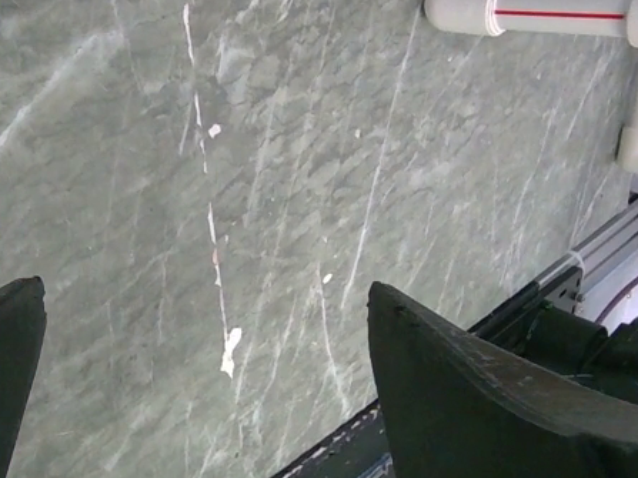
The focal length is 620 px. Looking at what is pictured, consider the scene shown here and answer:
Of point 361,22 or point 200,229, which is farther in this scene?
point 361,22

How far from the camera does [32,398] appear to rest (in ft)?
0.901

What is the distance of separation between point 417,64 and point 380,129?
50mm

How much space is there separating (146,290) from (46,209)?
0.072 metres

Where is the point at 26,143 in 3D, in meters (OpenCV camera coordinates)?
(-0.119, -0.039, 0.236)

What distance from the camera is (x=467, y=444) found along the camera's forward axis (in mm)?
93

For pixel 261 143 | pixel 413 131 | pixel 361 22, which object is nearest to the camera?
pixel 261 143

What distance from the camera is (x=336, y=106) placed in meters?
0.365

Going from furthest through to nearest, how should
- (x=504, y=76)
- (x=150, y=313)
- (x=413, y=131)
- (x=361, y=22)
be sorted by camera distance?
(x=504, y=76) > (x=413, y=131) > (x=361, y=22) > (x=150, y=313)

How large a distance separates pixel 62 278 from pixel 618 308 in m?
0.794

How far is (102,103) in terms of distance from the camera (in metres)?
0.256

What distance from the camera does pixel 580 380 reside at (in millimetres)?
603

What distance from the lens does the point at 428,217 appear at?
47.6 centimetres

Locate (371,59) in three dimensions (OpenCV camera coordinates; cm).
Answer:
(3.1, -10.8, 37.6)

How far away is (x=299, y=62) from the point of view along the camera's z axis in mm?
333

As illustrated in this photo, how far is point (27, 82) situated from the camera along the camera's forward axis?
0.229 metres

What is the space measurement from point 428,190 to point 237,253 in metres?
0.179

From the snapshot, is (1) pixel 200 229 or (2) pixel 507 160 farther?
(2) pixel 507 160

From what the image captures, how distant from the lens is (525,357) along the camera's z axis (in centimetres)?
65.0

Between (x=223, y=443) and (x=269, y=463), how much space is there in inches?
2.16

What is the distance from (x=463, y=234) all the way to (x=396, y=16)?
20.6 centimetres

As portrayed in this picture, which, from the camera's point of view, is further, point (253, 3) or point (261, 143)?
point (261, 143)

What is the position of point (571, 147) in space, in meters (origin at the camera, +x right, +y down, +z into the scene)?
(0.237, -0.088, 0.622)
